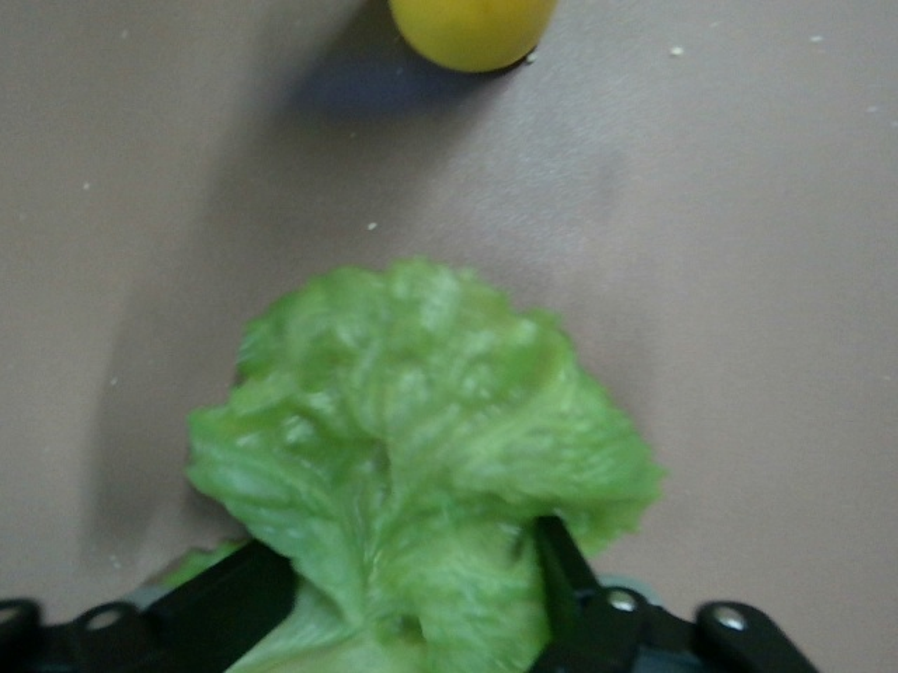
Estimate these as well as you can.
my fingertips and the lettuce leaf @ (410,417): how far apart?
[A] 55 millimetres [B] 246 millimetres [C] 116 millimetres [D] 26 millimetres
A
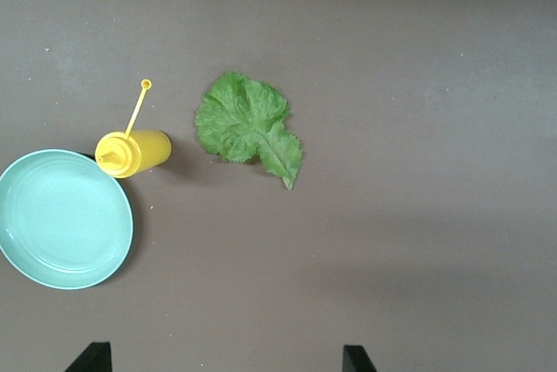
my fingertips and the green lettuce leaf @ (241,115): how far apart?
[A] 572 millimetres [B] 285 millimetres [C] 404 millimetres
C
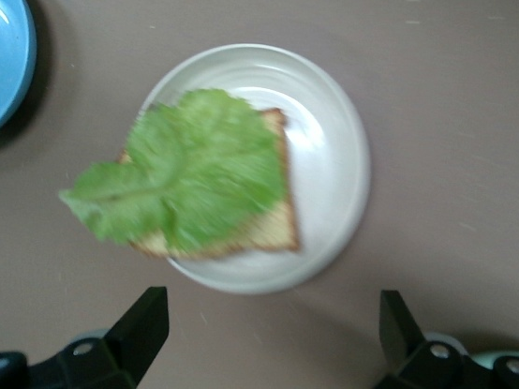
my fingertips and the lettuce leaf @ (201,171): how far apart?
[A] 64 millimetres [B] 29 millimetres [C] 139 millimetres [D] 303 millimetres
C
